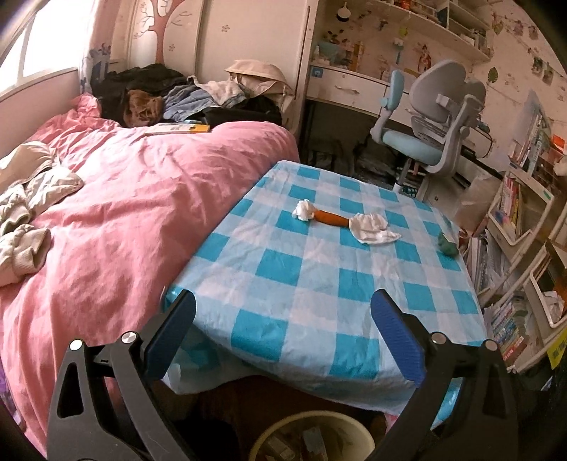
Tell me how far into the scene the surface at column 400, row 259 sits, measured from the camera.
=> 13.8 in
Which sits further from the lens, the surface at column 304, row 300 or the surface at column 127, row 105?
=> The surface at column 127, row 105
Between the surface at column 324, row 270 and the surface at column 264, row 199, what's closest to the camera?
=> The surface at column 324, row 270
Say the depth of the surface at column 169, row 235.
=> 10.6 in
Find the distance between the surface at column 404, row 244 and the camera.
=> 15.1 in
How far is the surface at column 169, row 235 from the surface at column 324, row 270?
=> 8.8 in
